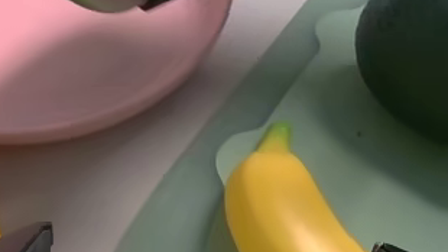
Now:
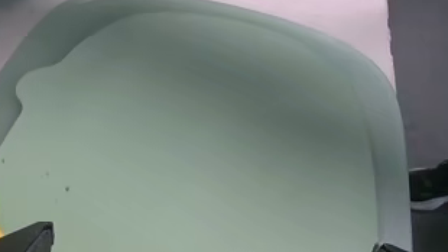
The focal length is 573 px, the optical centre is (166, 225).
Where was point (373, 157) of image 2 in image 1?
out of view
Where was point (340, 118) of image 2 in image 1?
out of view
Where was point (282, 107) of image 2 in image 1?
out of view
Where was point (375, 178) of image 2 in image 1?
out of view
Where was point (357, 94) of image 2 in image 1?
out of view
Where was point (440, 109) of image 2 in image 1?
out of view
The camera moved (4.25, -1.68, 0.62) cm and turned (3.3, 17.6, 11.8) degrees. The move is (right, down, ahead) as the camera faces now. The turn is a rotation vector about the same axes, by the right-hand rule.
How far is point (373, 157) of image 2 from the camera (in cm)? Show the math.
In image 1: out of view, so can't triangulate
Depth by eye ≈ 28.9 cm
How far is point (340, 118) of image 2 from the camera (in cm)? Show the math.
In image 1: out of view, so can't triangulate
Depth by eye ≈ 30.8 cm
